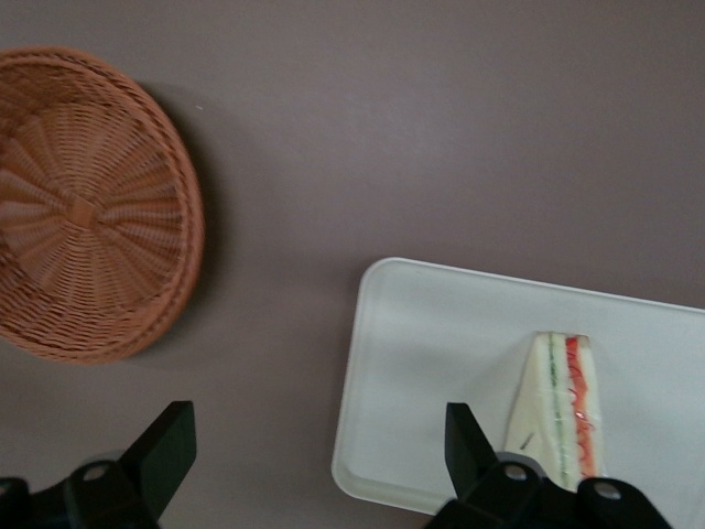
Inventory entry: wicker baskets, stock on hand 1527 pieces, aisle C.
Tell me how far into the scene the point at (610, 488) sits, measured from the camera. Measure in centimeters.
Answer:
9.4 centimeters
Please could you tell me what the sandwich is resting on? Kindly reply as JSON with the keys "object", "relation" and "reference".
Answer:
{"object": "sandwich", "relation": "on", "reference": "white tray"}
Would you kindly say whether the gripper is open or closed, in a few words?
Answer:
It is open
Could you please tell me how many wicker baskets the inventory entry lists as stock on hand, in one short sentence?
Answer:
The entry lists 1527 pieces in stock.
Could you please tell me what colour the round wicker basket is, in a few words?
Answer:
Reddish-brown
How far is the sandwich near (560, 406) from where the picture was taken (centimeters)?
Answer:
36.1 centimeters
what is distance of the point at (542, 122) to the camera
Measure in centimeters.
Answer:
37.5 centimeters
